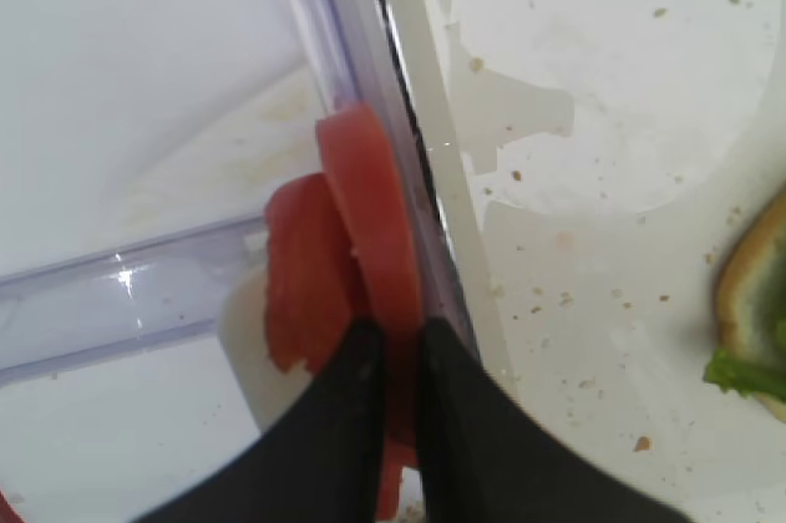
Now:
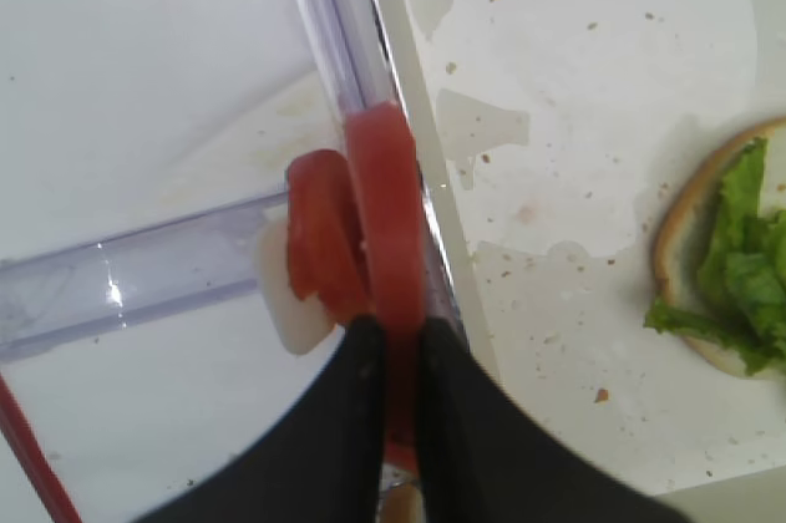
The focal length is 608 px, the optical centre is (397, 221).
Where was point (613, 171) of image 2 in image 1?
[674, 192]
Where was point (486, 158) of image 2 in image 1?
[517, 175]
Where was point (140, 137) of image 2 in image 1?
[91, 147]
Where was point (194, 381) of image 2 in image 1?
[170, 423]
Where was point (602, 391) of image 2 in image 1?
[643, 440]
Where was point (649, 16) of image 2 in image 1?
[734, 0]
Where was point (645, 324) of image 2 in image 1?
[706, 377]
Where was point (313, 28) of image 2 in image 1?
[302, 12]
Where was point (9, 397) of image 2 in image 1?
out of view
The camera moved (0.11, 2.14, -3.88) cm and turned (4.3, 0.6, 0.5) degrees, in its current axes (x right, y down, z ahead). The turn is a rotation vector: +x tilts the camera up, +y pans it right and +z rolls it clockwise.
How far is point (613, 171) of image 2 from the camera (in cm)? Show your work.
In image 1: (674, 192)
Lens distortion: small
With the camera's turn undone = (674, 192) rotated by (-4.3, -0.6, -0.5) degrees = (666, 235)
Disparity in y = 235 − 171 = 64 px
Pixels from centre = 235 − 221 = 14 px
Depth = (focal length × move down − pixels from centre × move ahead) / disparity = (608 × 2.14 − 14 × (-3.88)) / 64 = (1301.12 − (-54.32)) / 64 = 1355.44 / 64 = 21.2 cm
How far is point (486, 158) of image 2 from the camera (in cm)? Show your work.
In image 1: (517, 175)
Lens distortion: small
With the camera's turn undone = (517, 175) rotated by (-4.3, -0.6, -0.5) degrees = (510, 220)
Disparity in y = 220 − 158 = 62 px
Pixels from centre = 220 − 221 = -1 px
Depth = (focal length × move down − pixels from centre × move ahead) / disparity = (608 × 2.14 − (-1) × (-3.88)) / 62 = (1301.12 − 3.88) / 62 = 1297.24 / 62 = 20.9 cm
